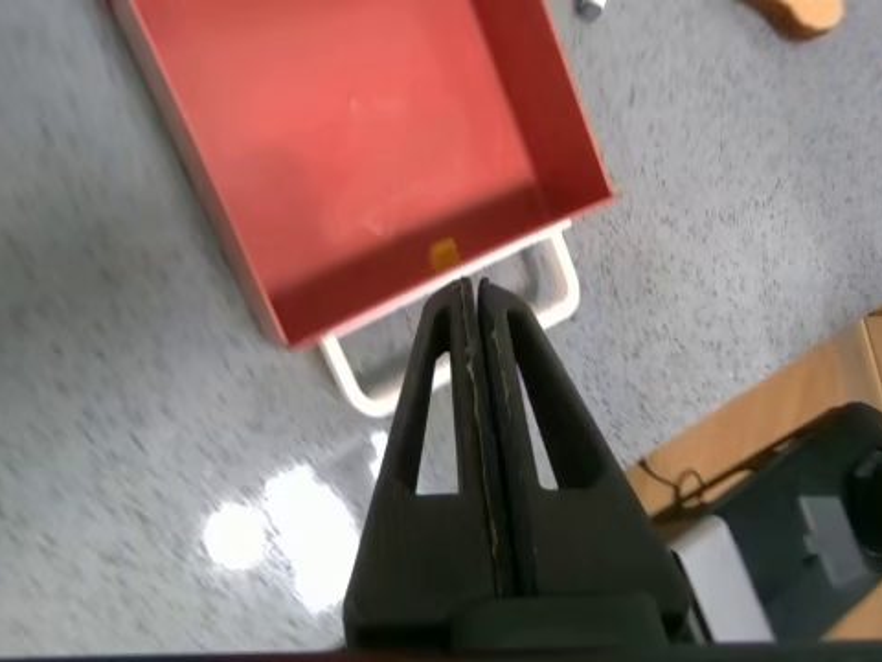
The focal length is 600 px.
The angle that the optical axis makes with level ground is 66 degrees.
